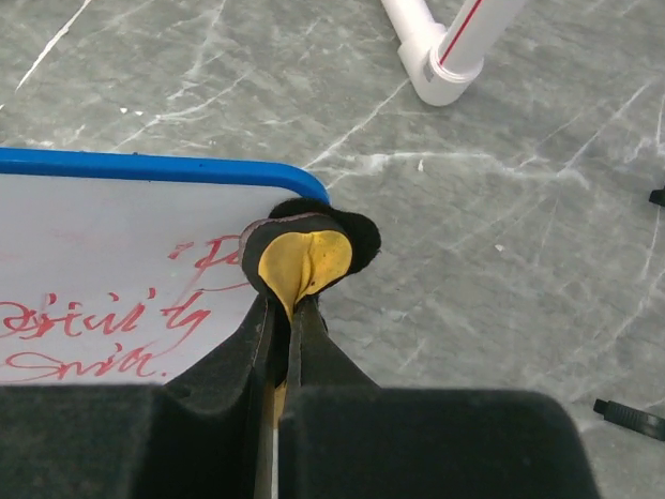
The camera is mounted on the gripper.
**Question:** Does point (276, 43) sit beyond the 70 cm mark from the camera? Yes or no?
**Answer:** no

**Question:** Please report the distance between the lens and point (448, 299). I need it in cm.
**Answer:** 32 cm

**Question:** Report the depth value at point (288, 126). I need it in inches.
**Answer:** 13 in

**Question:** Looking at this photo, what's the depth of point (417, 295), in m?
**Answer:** 0.32 m

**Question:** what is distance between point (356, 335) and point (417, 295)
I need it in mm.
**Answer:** 49 mm

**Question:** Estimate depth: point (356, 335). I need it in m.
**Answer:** 0.31 m

